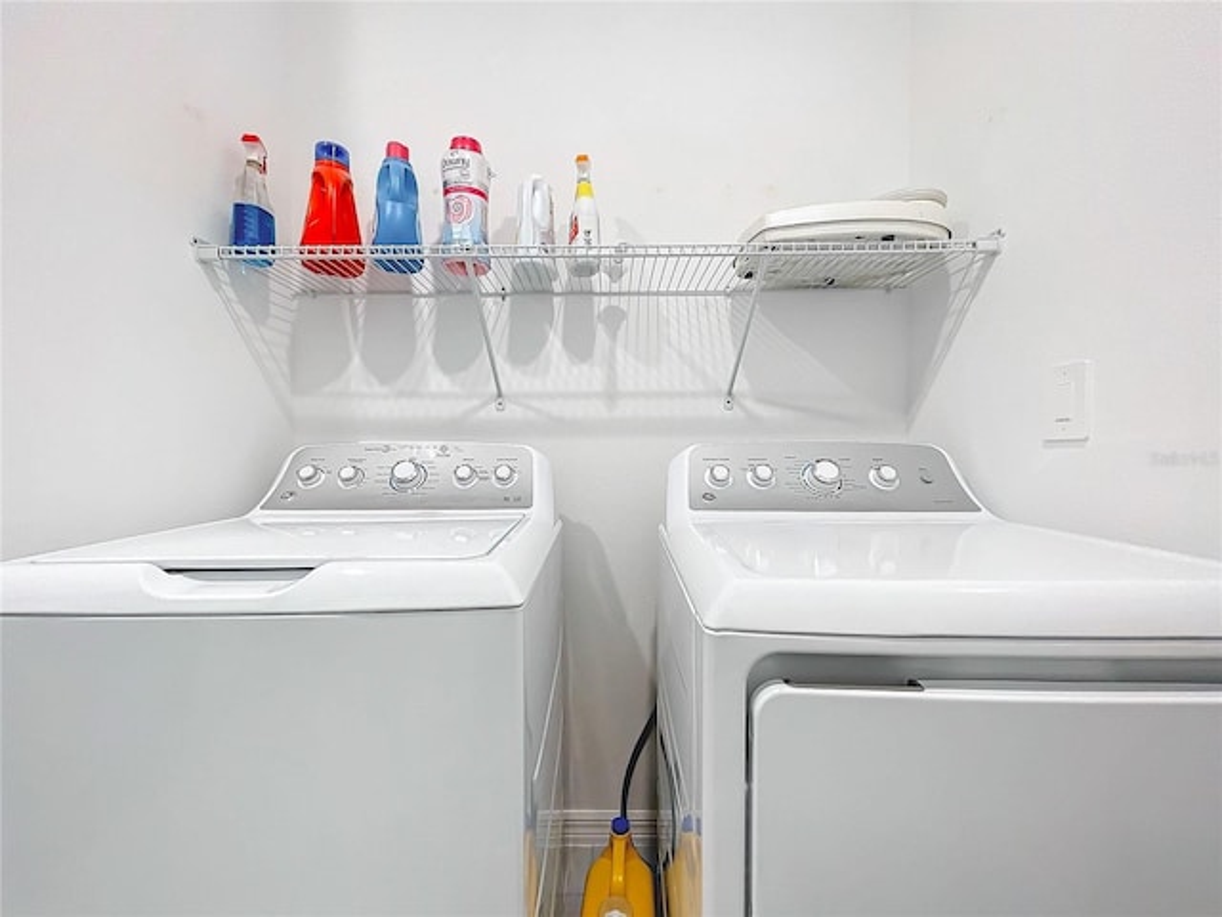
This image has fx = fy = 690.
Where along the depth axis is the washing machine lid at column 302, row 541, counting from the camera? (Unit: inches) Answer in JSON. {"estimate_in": 36.3}
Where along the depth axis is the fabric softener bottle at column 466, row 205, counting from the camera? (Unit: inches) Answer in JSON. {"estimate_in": 48.2}
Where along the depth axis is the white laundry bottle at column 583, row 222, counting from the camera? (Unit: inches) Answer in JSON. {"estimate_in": 49.0}
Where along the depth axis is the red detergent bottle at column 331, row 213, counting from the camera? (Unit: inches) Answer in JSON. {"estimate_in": 49.8}
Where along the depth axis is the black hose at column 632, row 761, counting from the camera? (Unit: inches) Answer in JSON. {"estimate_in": 54.5}
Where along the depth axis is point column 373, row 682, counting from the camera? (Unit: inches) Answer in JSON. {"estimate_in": 28.6}
